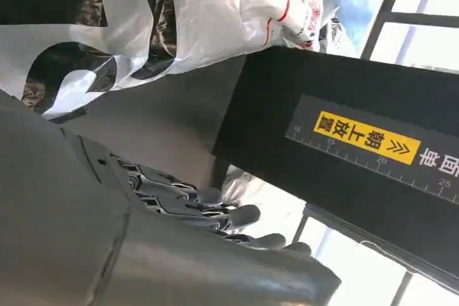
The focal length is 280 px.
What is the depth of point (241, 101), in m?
0.35
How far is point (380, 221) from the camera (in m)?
0.23
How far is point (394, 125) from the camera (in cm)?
23.4
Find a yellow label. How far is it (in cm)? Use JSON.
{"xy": [391, 145], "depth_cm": 23.3}
